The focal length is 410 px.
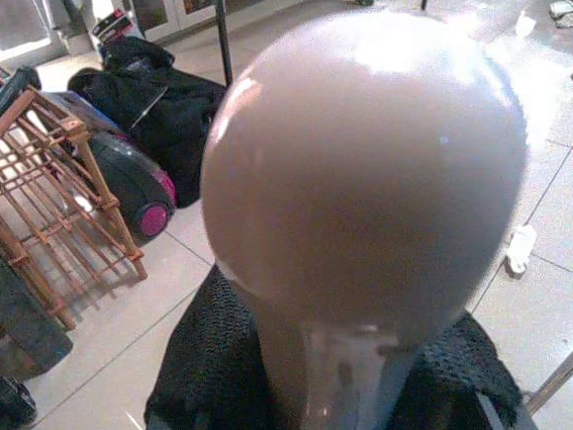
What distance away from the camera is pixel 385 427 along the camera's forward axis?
0.065m

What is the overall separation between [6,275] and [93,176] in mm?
235

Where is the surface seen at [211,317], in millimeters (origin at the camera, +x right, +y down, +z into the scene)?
(-11, 15, 63)

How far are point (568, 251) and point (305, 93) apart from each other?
122.3 cm

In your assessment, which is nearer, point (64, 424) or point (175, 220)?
point (64, 424)

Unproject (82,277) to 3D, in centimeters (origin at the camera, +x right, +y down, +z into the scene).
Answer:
(-52.4, 16.1, 104.9)

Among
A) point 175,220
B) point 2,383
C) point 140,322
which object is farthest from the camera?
point 175,220

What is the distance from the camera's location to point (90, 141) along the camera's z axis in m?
0.969

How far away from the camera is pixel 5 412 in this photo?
765mm

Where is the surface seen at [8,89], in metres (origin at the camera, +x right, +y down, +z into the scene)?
(-0.558, -0.252, 0.807)

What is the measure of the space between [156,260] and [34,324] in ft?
1.079

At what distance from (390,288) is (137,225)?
1.099 meters

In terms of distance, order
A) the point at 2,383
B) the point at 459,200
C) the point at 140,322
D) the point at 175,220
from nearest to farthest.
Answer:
the point at 459,200
the point at 2,383
the point at 140,322
the point at 175,220

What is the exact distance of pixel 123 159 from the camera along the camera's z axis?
3.276 ft

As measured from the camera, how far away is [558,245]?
3.487 ft

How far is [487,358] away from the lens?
6.9 cm

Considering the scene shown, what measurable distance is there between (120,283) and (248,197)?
107.5cm

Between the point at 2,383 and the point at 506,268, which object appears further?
the point at 506,268

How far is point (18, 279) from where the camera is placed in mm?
748

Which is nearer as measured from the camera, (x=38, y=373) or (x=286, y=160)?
(x=286, y=160)

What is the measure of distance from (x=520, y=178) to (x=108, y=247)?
3.875ft

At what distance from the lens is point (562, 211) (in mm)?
1143

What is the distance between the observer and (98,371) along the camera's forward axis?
87.5 cm
